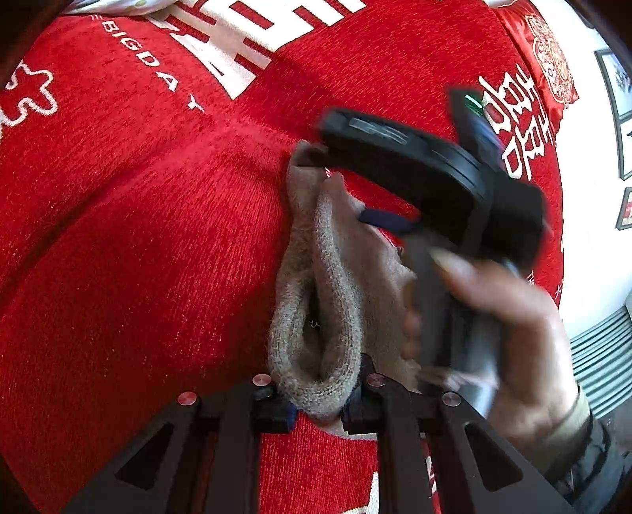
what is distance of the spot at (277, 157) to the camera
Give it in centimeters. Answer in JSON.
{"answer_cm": 24.5}
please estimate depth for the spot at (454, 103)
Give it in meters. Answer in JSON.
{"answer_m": 0.105}
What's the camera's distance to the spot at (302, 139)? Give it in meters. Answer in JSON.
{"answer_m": 0.331}
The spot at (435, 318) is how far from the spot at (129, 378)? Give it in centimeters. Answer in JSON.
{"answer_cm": 13.0}
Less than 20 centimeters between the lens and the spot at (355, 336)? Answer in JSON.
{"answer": true}
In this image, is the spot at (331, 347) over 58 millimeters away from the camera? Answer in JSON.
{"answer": true}
